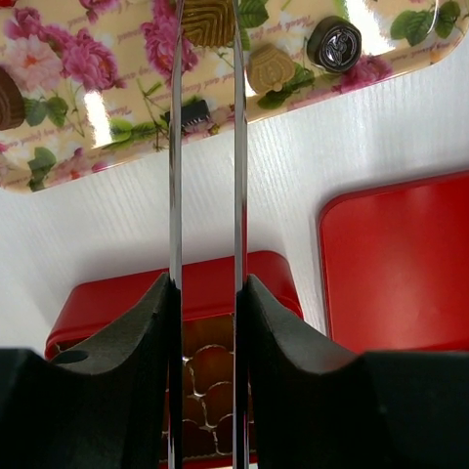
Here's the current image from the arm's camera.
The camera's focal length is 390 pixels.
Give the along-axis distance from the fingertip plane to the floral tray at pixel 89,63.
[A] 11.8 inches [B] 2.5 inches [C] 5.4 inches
C
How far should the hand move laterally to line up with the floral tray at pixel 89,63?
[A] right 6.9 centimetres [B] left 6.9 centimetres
B
